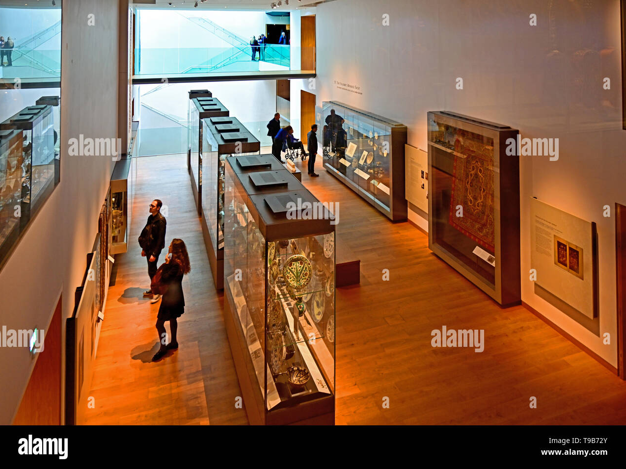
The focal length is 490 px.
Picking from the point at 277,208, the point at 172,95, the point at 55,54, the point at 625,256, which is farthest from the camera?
the point at 172,95

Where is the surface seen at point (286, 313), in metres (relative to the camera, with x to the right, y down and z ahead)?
(-0.23, 0.71, 4.41)

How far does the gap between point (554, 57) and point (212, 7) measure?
14.5 m

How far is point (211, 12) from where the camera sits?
24482mm

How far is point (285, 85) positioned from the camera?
2111cm

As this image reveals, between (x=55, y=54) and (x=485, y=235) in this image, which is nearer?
(x=55, y=54)

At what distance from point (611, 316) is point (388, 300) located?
305 centimetres

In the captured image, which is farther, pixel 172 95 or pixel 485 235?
pixel 172 95

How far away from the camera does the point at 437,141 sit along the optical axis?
364 inches

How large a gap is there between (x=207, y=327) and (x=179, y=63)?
13693 millimetres

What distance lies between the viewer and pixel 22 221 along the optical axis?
106 inches

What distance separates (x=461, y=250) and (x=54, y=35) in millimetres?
7058

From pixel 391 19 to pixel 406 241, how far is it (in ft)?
16.8

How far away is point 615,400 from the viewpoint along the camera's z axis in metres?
5.45

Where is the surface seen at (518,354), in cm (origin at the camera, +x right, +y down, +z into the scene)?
(265, 156, 635)

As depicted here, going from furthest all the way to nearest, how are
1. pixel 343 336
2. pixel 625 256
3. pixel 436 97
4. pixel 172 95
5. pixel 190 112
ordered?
pixel 172 95 → pixel 190 112 → pixel 436 97 → pixel 343 336 → pixel 625 256

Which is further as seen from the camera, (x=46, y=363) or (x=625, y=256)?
(x=625, y=256)

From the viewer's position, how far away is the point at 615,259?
5799mm

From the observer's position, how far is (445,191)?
9.20 m

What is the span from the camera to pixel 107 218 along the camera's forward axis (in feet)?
25.7

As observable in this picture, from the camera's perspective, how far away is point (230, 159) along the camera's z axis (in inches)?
257

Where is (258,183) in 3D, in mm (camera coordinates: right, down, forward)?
(-579, -550, 5273)

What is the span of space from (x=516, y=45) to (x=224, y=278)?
17.8 feet
